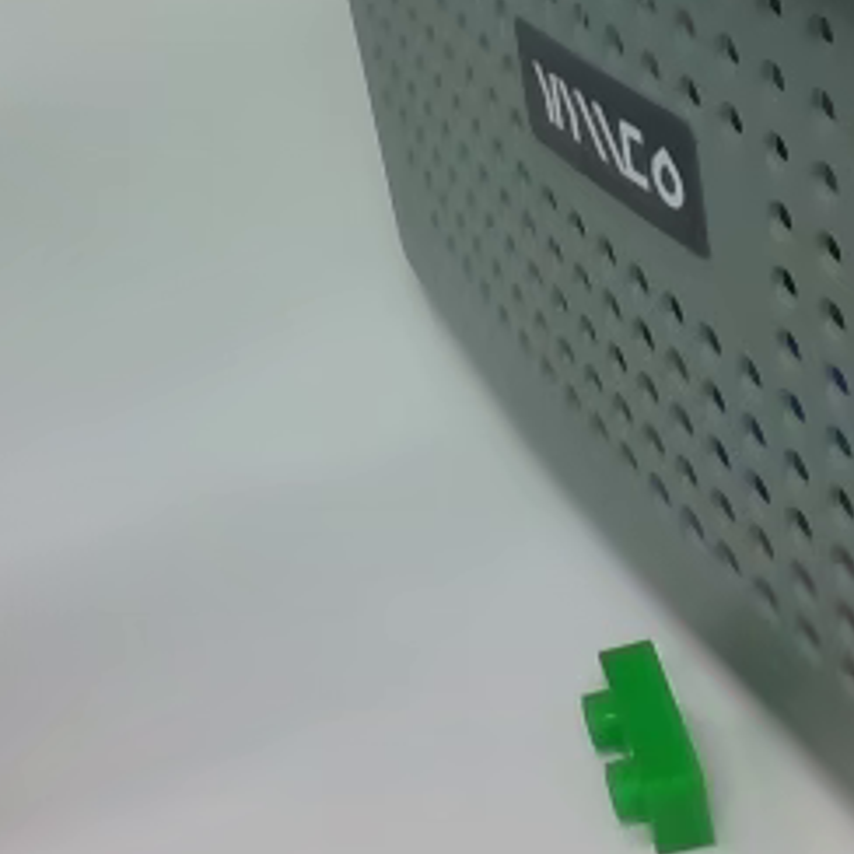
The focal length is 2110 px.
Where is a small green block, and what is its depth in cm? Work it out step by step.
Pixel: (659, 792)
Edges: (612, 653), (678, 849)
Span in pixels = √((678 − 612)² + (849 − 653)²) = 207 px
True span ≈ 3.2 cm
Distance = focal length × true span ÷ span in pixels = 2110 × 3.2 ÷ 207 = 32.6 cm
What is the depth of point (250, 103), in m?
0.565
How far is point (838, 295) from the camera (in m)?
0.265
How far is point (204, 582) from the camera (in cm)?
40.2
